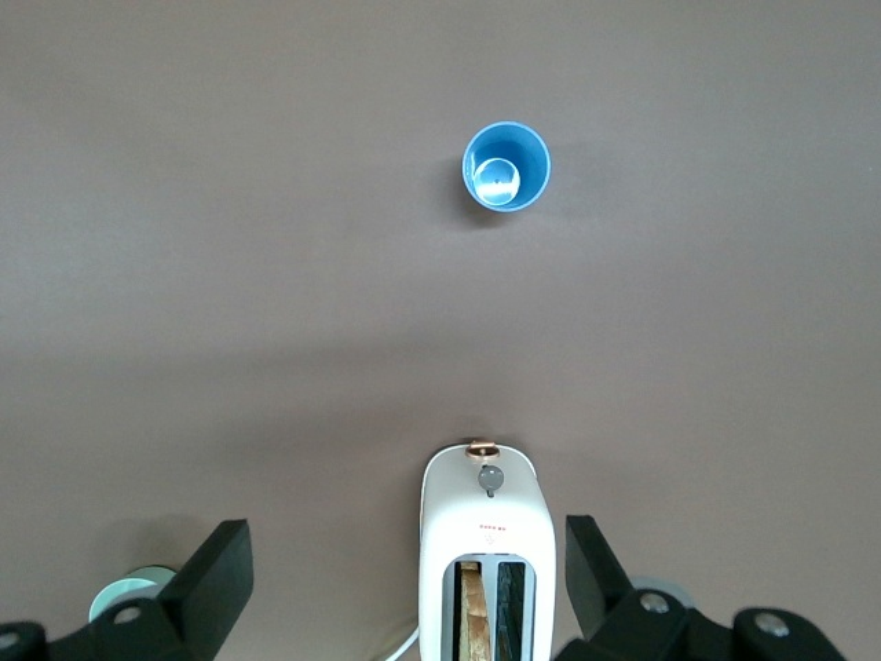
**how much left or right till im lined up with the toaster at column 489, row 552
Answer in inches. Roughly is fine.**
right by 2 inches

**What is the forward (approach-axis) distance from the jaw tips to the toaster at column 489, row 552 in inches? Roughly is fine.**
13 inches

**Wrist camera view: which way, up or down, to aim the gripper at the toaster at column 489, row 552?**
down

